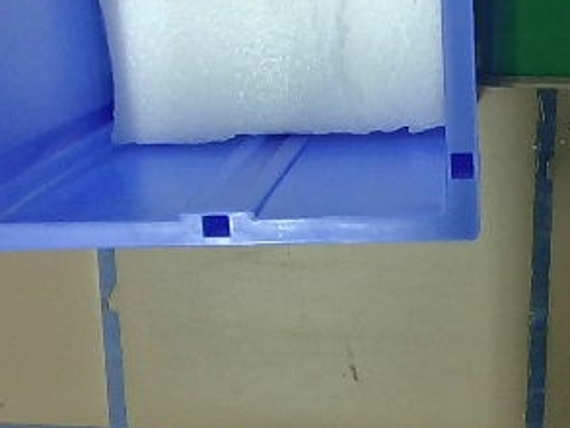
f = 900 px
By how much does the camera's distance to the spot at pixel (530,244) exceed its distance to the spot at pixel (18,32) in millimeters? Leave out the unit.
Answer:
87
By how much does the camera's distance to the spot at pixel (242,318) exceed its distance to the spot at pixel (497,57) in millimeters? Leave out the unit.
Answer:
135
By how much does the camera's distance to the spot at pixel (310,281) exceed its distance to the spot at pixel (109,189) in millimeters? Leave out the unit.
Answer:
101
